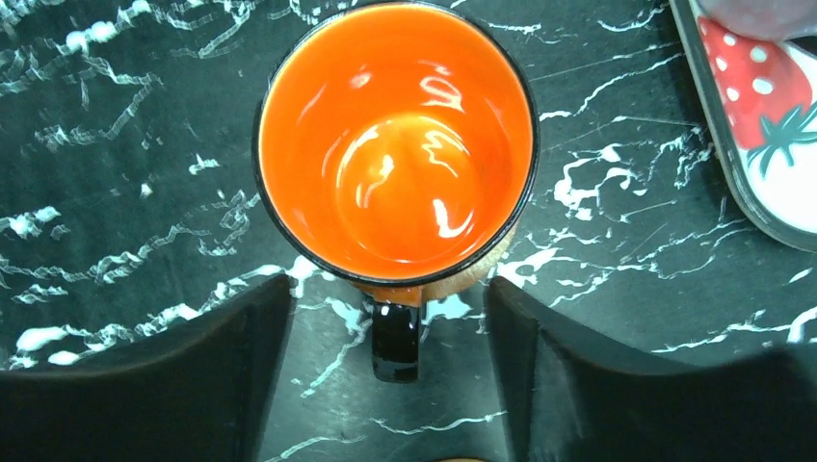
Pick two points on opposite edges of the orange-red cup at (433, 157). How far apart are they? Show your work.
Real span ~ 8.2 cm
Endpoints: (297, 248), (530, 94)
Span in the image = sqrt((530 - 297)**2 + (248 - 94)**2) = 279 px
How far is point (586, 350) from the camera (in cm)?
7.9
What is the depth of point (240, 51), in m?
0.231
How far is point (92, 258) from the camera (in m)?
0.225
